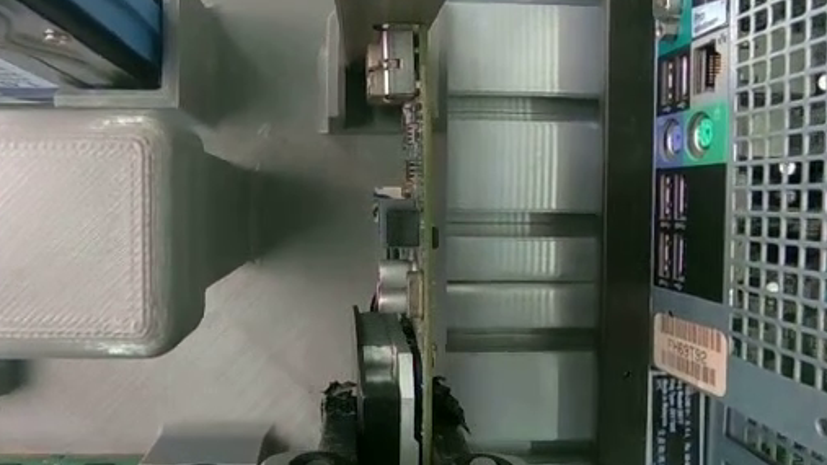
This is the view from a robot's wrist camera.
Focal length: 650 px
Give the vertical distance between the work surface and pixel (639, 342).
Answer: about 0.017 metres
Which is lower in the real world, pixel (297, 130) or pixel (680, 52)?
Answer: pixel (297, 130)
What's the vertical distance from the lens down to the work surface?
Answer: about 0.215 metres
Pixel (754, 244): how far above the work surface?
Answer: about 0.065 metres
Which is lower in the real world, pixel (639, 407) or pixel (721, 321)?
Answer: pixel (639, 407)
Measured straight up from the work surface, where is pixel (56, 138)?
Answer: about 0.142 metres
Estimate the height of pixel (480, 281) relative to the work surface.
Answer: about 0.000 metres
